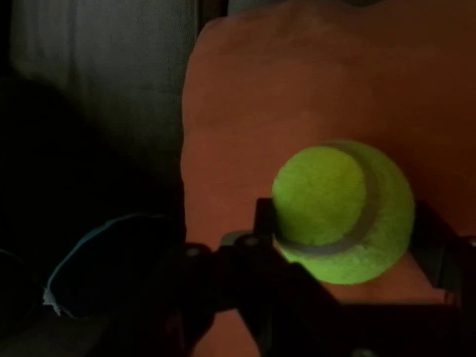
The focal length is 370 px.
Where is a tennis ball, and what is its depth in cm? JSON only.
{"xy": [342, 194], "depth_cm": 14.2}
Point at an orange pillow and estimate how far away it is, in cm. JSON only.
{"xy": [442, 80], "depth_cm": 17.1}
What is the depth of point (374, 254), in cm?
14.3
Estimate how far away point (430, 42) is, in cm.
18.2
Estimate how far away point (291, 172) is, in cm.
15.4
